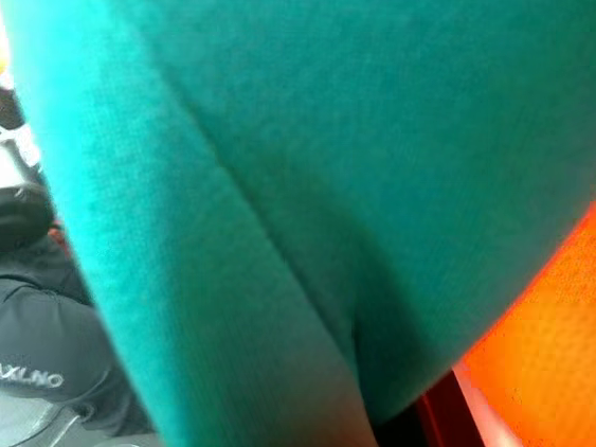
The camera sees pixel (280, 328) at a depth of 5.7cm.
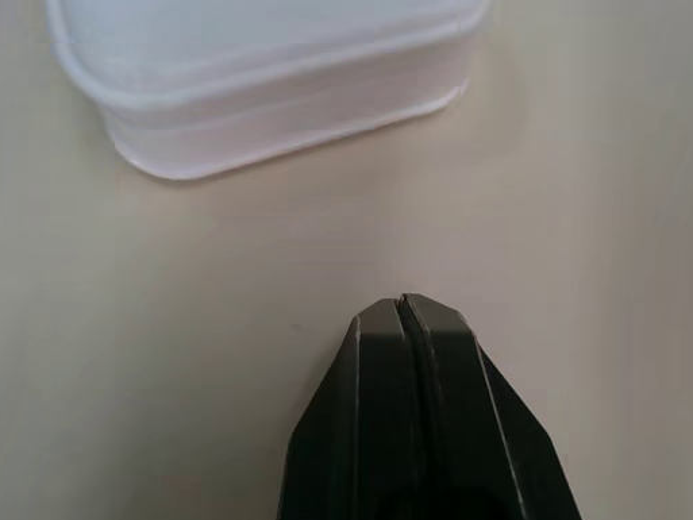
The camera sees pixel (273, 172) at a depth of 11.0cm.
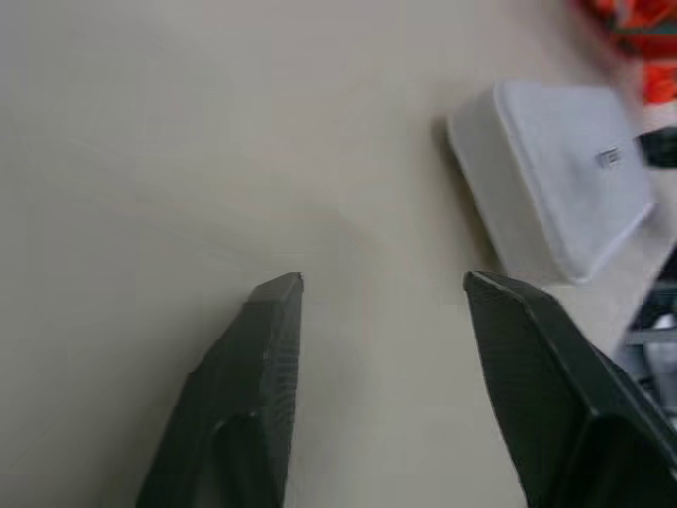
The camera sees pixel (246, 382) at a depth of 6.1cm.
